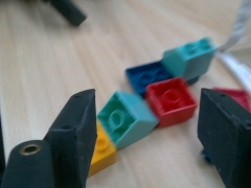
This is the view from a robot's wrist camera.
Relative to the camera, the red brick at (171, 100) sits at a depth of 189 mm.
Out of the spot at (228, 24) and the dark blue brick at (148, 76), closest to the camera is the dark blue brick at (148, 76).
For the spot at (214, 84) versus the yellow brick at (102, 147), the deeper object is the spot at (214, 84).
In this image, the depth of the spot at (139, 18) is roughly 293 mm.
